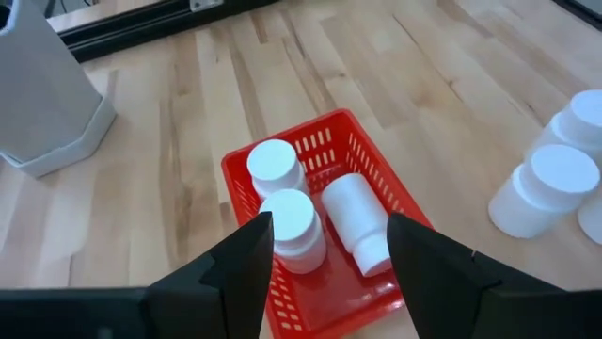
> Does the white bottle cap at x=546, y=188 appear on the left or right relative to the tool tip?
Easy: right.
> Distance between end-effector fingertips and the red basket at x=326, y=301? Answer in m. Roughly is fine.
The fingertips are 0.14 m from the red basket at x=326, y=301.
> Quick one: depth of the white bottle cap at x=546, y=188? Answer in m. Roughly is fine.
Looks like 0.18 m.
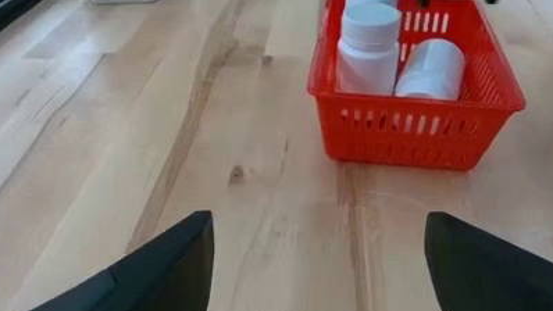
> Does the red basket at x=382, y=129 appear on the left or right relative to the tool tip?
Easy: right.
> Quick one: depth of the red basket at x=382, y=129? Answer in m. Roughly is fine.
Looks like 0.25 m.
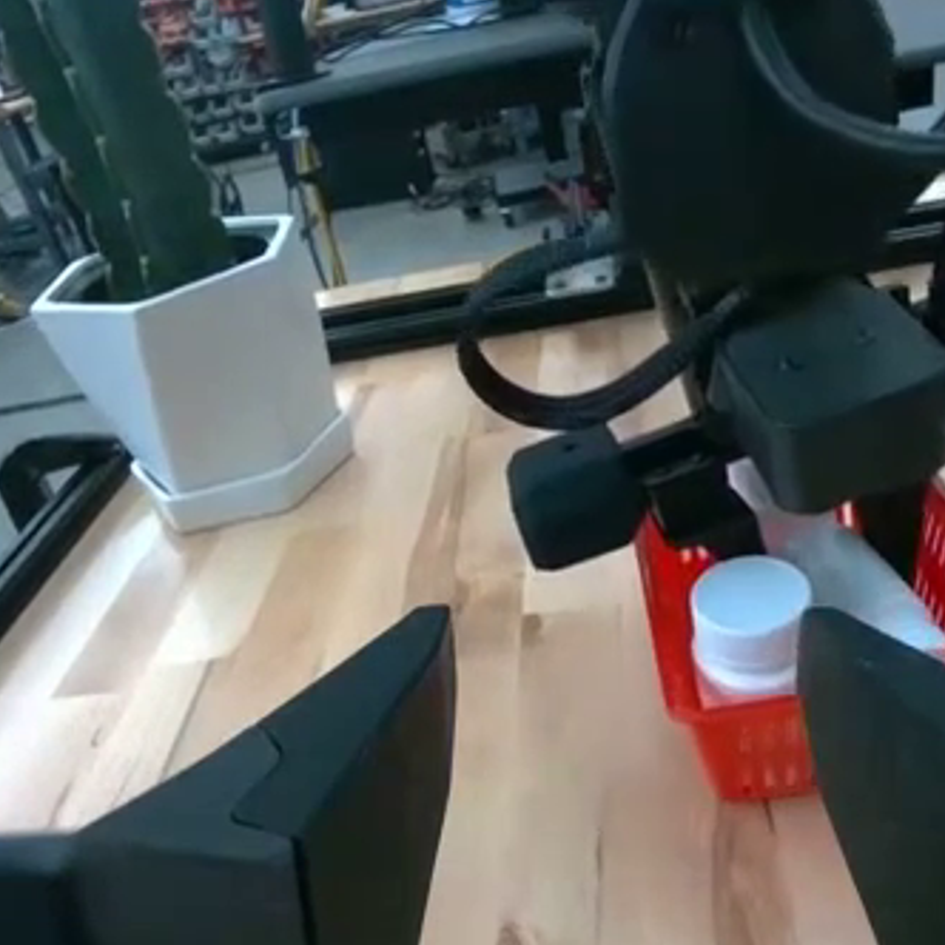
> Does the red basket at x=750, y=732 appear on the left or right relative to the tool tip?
Easy: right.
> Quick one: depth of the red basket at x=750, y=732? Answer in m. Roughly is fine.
Looks like 0.28 m.
